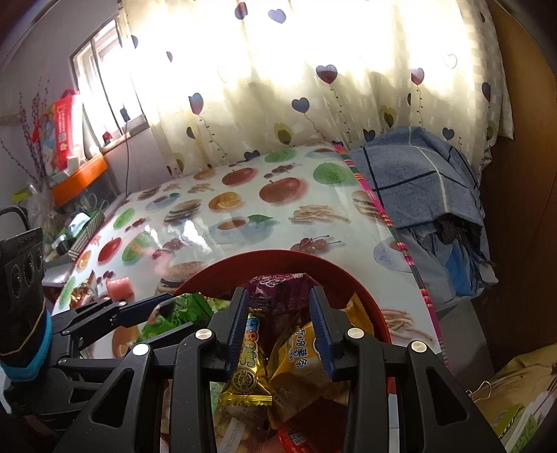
Prompt: How far away from the viewer does the gold candy seen at (245, 379) sit? A rough figure will do. Don't use digits. Not visible? Then just say 'skip'.
Response: One hundred twenty-two millimetres.

Prompt: What's the depth of the purple packet in this frame? A rough figure will do. Don't use digits. Not visible? Then just say 'skip'.
Response: One hundred seventy-three millimetres.

Prompt: Give me the depth of the surface at (205, 223). A rough figure will do. Don't use digits.
Response: Three hundred eighty-eight millimetres.

